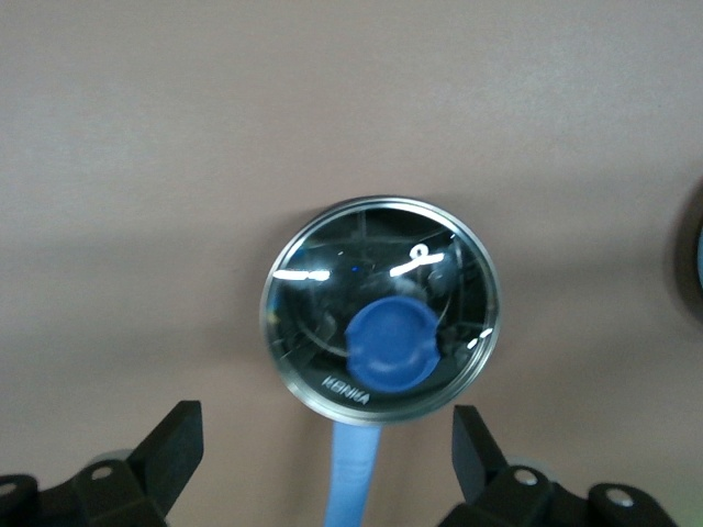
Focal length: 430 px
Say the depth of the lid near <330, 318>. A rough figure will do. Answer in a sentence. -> I'd say 31 cm.
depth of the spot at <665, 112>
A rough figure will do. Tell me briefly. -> 37 cm, roughly.
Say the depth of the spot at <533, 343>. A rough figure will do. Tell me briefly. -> Looks like 41 cm.
